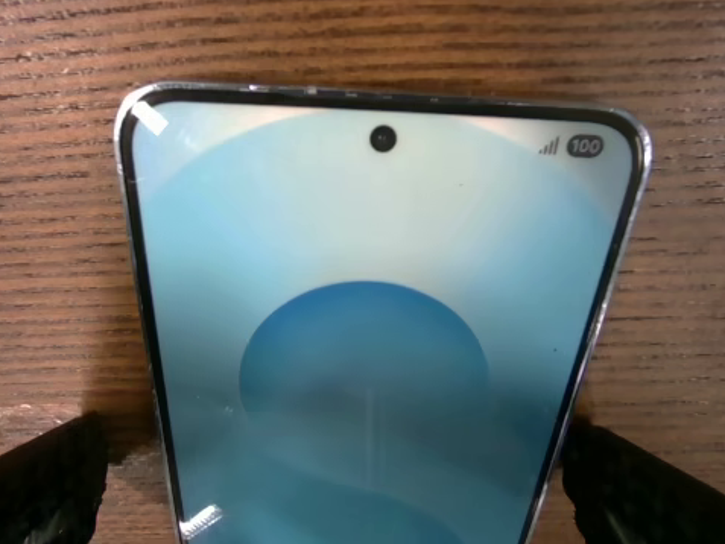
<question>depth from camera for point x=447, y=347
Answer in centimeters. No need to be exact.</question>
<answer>8cm</answer>
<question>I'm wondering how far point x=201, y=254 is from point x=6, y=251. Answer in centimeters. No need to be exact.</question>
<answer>4cm</answer>
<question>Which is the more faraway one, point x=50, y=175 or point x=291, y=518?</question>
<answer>point x=291, y=518</answer>
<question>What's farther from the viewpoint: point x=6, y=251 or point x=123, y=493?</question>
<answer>point x=123, y=493</answer>
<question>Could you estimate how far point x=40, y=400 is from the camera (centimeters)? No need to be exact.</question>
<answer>9cm</answer>
